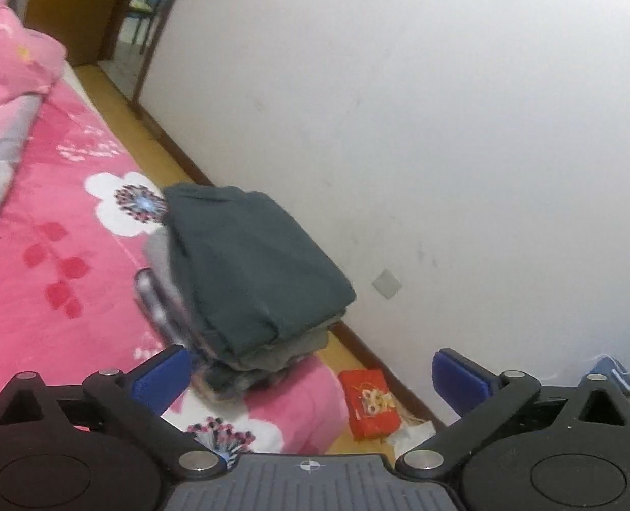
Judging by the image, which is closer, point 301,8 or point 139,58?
point 301,8

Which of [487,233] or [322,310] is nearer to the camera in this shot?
[322,310]

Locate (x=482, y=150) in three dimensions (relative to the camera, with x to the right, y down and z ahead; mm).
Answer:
(505, -317, 1037)

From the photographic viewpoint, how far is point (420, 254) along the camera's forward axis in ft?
4.073

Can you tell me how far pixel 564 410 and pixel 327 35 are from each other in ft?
4.697

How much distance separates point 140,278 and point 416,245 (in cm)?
93.2

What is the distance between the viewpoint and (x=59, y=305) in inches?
19.01

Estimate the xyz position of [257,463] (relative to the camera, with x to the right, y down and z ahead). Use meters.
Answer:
(-0.010, 0.037, 0.060)

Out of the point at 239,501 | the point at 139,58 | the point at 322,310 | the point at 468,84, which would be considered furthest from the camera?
the point at 139,58

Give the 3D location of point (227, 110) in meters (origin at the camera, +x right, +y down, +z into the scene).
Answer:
(-0.392, -0.657, 1.596)

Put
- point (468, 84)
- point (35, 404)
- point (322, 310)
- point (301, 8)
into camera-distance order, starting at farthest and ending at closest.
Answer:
point (301, 8), point (468, 84), point (322, 310), point (35, 404)

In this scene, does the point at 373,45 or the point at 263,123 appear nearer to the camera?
the point at 373,45

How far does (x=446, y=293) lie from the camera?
1.217 meters

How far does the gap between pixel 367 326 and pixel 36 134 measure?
1.273 meters

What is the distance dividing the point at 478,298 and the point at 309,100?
0.932 m

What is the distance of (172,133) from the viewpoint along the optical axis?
1876 millimetres

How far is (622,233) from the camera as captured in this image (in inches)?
32.81

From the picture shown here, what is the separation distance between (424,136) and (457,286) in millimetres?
499

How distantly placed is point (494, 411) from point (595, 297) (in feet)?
3.856

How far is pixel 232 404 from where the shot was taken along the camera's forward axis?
0.514 metres

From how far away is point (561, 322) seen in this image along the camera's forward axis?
1.002 m

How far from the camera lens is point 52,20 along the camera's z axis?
1.617 metres

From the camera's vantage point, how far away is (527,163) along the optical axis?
966mm
